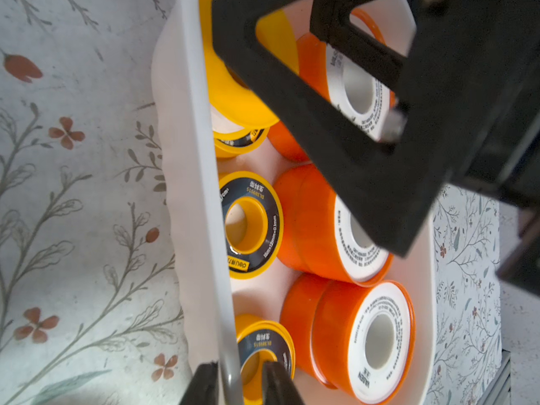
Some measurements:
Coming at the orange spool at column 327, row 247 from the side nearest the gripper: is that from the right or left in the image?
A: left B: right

A

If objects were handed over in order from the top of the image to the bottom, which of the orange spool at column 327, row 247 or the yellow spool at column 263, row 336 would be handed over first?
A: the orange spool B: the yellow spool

A

